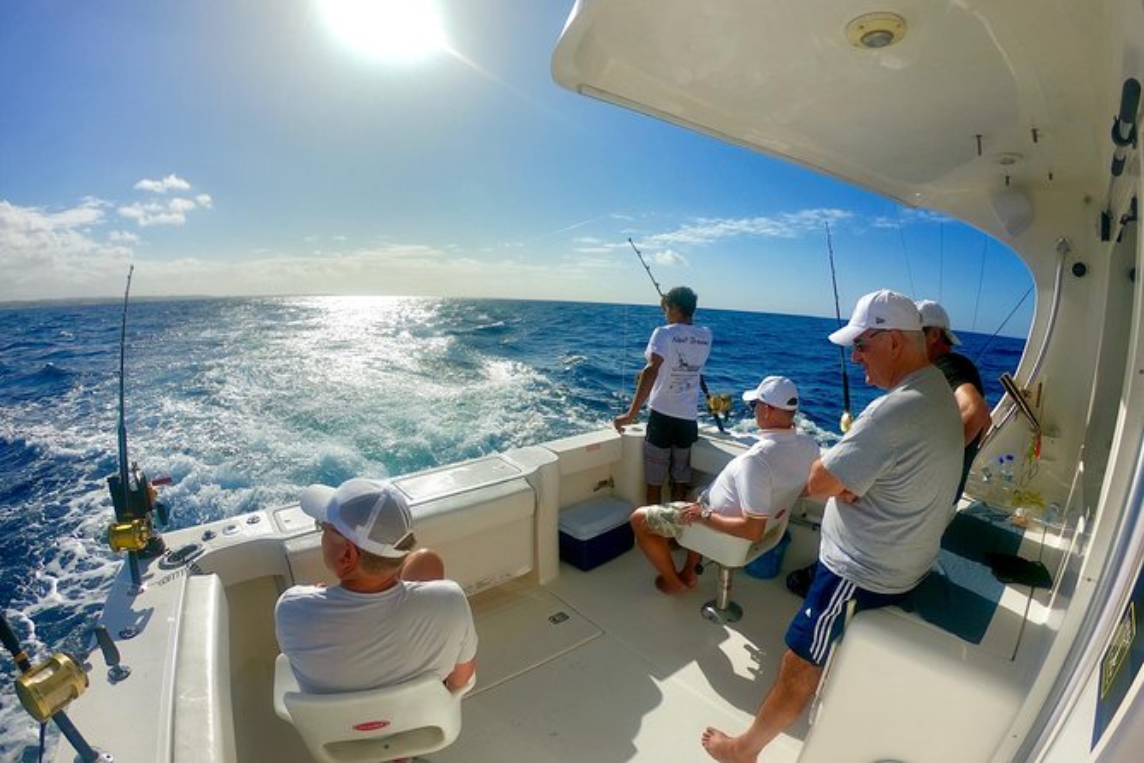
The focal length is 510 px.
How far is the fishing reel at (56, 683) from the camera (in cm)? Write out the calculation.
Opposite edges: (23, 707), (79, 663)
Real span ~ 10.0 cm
Span in pixels = sqrt((79 - 23)**2 + (707 - 663)**2) = 71 px
Depth = focal length * real span / span in pixels = 510 * 10.0 / 71 = 71.8 cm
